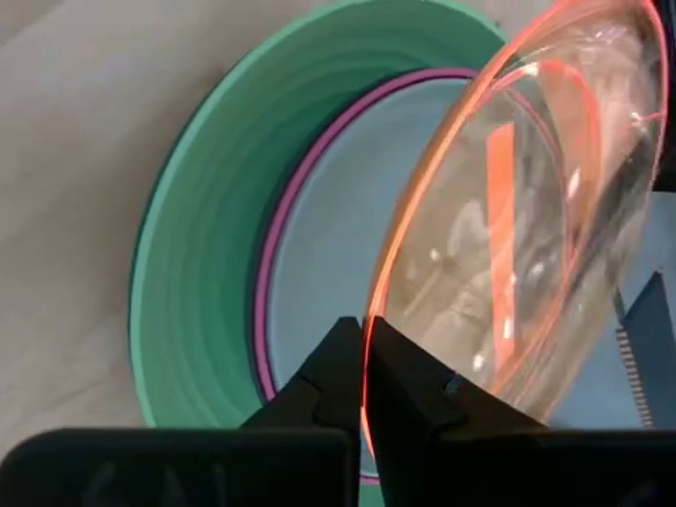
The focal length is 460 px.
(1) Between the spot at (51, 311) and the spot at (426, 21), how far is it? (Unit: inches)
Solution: 7.4 in
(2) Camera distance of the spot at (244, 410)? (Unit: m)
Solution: 0.189 m
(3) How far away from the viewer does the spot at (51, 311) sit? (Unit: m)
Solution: 0.168 m
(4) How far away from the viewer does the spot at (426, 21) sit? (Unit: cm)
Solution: 18.6 cm
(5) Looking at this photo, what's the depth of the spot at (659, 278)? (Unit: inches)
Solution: 98.8 in
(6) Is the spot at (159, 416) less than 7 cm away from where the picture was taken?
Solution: No
